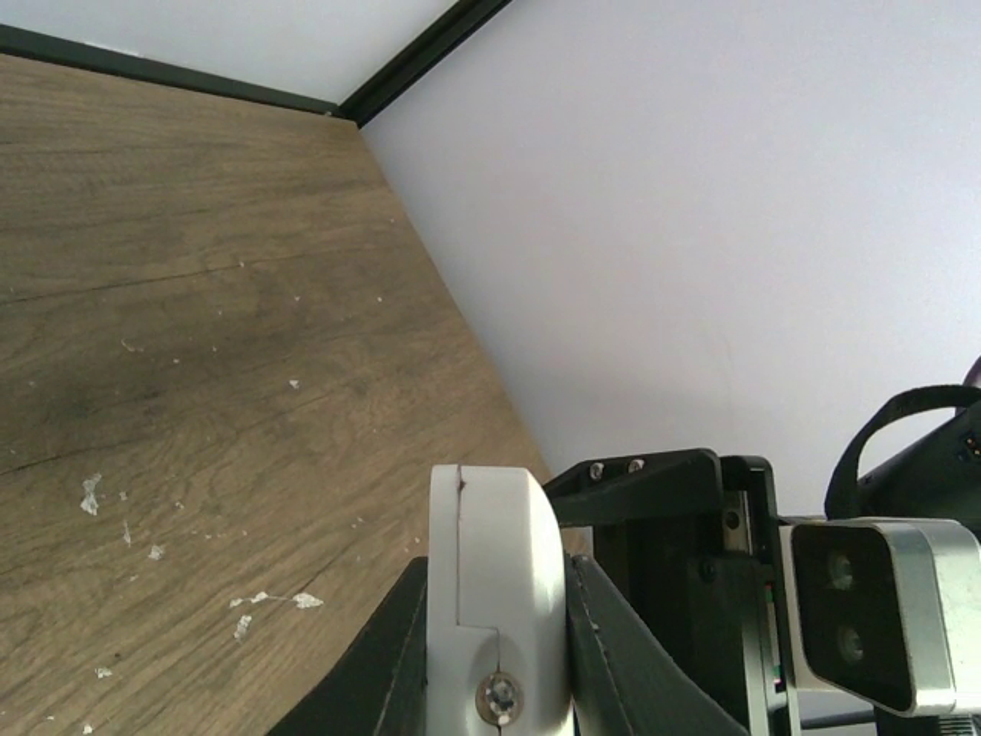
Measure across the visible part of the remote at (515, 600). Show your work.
Actual span: about 1.9 cm
Endpoints: (428, 600), (564, 600)
Apparent span = 564 - 428 = 136 px
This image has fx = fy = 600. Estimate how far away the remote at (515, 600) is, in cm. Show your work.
Depth = focal length * actual span / apparent span = 600 * 1.9 / 136 = 8.4 cm
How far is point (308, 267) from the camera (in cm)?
55.0
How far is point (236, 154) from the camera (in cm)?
53.3
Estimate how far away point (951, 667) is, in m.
0.131
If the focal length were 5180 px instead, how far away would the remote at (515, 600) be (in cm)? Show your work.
Depth = focal length * actual span / apparent span = 5180 * 1.9 / 136 = 72.4 cm
